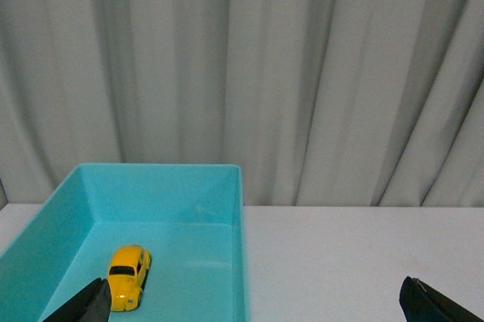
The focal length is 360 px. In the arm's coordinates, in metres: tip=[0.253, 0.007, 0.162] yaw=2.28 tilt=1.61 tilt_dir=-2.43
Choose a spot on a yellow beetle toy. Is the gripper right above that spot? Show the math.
Yellow beetle toy: pixel (128, 276)
Spot straight below the gripper: below the picture
Offset right in the picture ≈ -0.105 m
Offset up in the picture ≈ 0.239 m
Picture right, in the arm's axes = (cos(yaw), sin(yaw)) = (cos(2.28), sin(2.28)) = (-0.651, 0.759)
Picture up, in the arm's axes = (-sin(yaw), cos(yaw)) = (-0.759, -0.651)
Move = offset right × picture right + offset up × picture up = -0.105 × (-0.651, 0.759) + 0.239 × (-0.759, -0.651) = (-0.113, -0.235) m
New position = tip + move = (0.253, 0.007) + (-0.113, -0.235) = (0.140, -0.228) m
Length of the move = √((-0.113)² + (-0.235)²) = 0.261 m
Lined up (within 0.02 m)? 0.261 ≥ 0.02, so no
